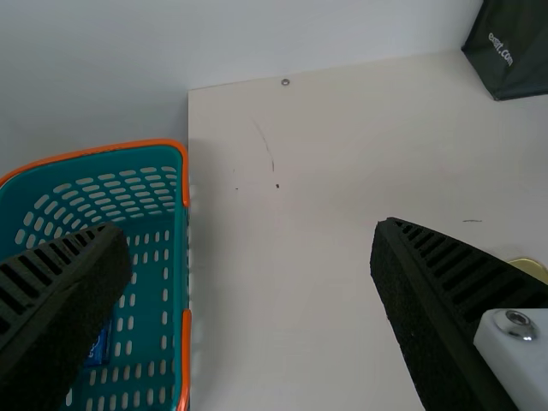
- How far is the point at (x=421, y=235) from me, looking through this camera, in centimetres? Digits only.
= 10.0
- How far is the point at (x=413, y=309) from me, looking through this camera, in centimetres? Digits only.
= 8.3
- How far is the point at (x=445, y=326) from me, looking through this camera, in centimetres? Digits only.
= 7.1
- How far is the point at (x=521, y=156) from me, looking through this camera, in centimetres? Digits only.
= 46.1
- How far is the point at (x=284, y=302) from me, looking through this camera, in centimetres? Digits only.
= 39.5
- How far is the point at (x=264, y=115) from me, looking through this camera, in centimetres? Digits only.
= 54.0
